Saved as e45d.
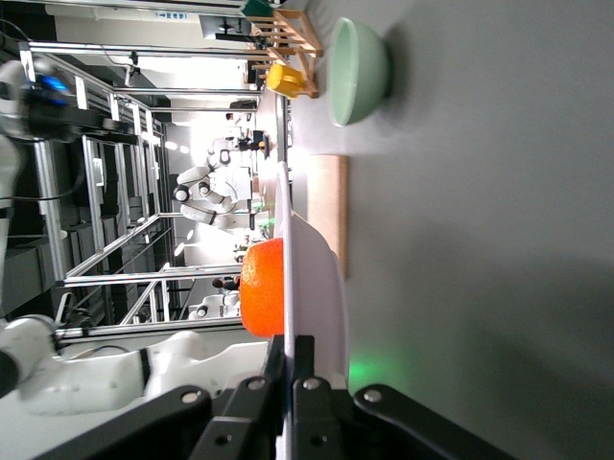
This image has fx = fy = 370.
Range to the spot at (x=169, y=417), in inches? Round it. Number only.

4

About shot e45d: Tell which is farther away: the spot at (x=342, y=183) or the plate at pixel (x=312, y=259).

spot at (x=342, y=183)

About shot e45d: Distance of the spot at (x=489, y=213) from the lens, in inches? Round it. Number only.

11

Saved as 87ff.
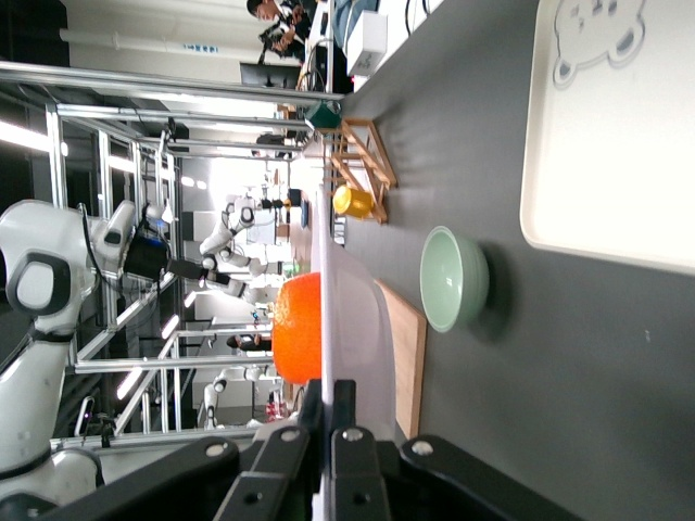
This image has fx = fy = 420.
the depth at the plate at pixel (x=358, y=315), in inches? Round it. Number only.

7

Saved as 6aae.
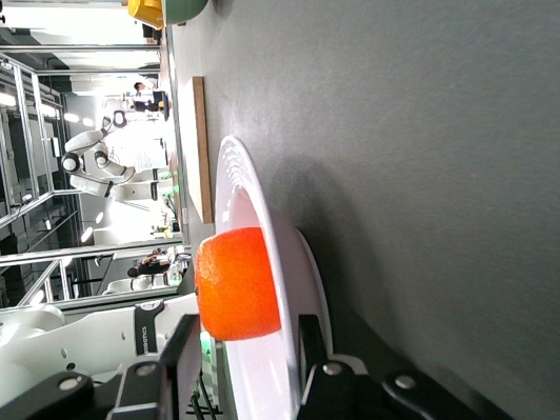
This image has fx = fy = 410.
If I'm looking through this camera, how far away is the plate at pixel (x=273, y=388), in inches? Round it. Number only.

10

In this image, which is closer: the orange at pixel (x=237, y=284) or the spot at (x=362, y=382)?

spot at (x=362, y=382)

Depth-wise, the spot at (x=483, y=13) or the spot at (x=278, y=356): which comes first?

spot at (x=483, y=13)

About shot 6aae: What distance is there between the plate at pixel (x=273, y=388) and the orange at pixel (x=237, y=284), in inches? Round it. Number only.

4

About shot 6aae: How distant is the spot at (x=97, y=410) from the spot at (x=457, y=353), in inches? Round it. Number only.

4

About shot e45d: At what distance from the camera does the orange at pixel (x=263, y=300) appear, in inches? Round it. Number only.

8

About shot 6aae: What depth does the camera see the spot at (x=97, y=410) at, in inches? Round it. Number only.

4

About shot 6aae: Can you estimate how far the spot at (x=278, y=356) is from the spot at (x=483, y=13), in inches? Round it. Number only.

9

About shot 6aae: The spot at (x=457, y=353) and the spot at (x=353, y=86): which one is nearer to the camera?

spot at (x=457, y=353)

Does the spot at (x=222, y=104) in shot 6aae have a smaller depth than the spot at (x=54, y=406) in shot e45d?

Yep

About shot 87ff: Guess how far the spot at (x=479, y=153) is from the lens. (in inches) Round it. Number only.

22

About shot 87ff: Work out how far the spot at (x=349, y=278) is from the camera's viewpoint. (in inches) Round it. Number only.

8

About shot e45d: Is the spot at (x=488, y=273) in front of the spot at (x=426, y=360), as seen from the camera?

Yep

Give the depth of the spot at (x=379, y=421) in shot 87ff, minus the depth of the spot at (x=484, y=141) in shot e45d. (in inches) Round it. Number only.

-5

